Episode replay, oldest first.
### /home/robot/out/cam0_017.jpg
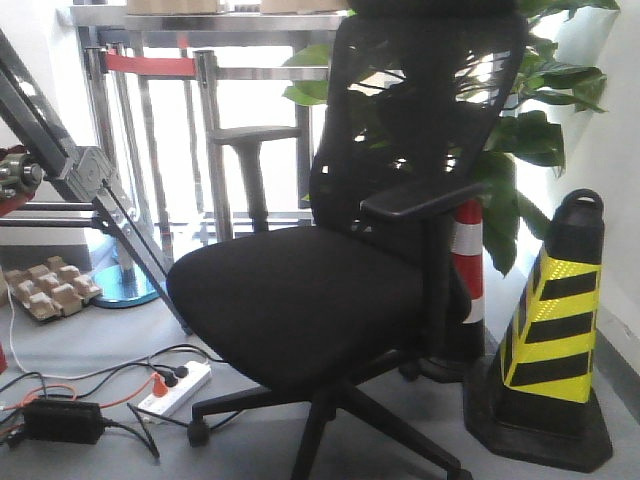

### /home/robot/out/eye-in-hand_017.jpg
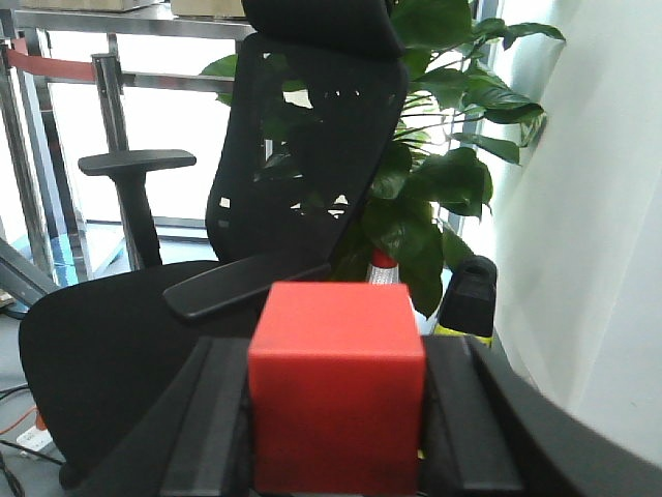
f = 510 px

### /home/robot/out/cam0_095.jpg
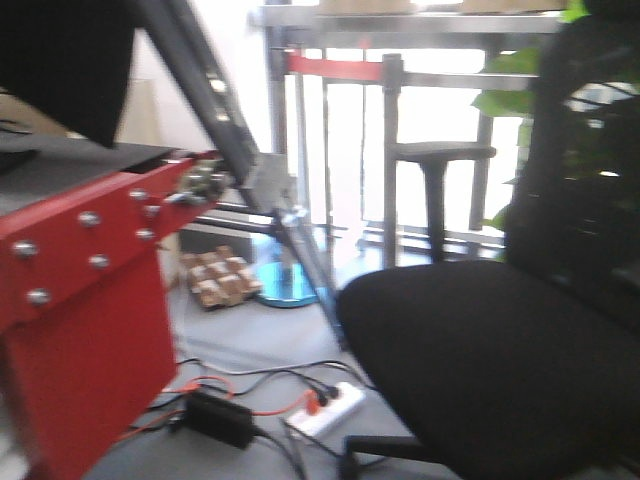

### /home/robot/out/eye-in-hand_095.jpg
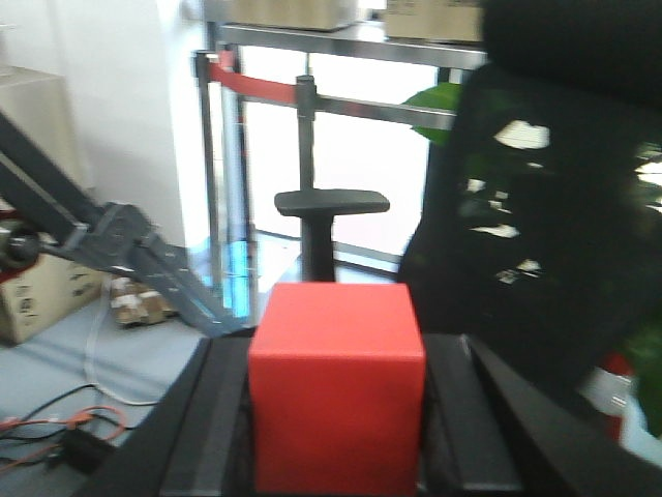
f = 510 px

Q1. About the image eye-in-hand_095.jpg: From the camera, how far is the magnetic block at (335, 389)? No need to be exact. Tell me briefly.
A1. Looks like 9 centimeters.

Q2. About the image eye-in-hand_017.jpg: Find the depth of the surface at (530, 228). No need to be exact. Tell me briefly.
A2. 131 centimeters.

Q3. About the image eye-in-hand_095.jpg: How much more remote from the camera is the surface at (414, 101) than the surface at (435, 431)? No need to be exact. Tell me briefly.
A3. Around 118 centimeters, I think.

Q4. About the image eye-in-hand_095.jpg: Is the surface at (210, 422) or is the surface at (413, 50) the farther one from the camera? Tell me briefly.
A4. It would be the surface at (413, 50).

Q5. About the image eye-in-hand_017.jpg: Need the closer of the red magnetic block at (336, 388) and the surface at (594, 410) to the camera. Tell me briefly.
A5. Going with the red magnetic block at (336, 388).

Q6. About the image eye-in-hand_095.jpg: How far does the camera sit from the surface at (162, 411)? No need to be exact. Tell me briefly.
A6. The depth is 9 centimeters.

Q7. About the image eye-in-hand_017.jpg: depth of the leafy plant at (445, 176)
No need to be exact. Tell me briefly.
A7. The camera is 107 centimeters from the leafy plant at (445, 176).

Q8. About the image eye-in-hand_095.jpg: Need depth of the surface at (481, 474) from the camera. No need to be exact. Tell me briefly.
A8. 7 centimeters from the camera.

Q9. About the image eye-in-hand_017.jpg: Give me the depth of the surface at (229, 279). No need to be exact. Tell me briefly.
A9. Depth: 69 centimeters.

